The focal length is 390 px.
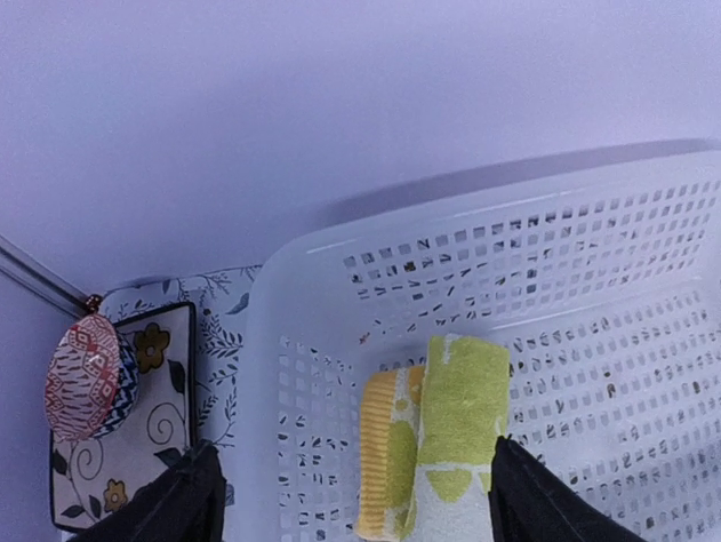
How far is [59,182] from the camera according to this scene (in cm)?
24.6

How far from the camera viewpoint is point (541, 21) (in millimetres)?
154

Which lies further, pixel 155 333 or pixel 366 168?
pixel 155 333

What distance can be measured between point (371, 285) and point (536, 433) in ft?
0.472

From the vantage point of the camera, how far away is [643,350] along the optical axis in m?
0.218

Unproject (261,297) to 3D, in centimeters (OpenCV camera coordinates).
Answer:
(-5.2, 1.4, 20.0)

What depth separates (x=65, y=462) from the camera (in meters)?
0.288

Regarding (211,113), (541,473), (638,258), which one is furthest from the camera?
(638,258)

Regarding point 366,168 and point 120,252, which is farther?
point 120,252

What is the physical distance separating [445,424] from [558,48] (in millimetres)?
206

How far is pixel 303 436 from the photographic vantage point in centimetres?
19.4

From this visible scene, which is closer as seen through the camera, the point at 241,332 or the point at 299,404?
the point at 299,404

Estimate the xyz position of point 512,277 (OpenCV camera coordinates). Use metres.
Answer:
(0.096, 0.004, 0.234)

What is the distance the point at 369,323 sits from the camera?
0.254m

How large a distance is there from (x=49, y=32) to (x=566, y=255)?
339mm

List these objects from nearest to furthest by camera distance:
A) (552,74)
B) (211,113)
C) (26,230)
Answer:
(552,74) < (211,113) < (26,230)

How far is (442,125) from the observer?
21.9 centimetres

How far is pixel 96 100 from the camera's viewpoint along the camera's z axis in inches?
7.39

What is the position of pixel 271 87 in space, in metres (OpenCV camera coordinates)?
(-0.049, -0.101, 0.195)

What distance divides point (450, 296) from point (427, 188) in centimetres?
7.8

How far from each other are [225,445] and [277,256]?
0.550ft

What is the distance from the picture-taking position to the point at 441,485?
6.60 inches

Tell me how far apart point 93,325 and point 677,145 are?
50.7cm
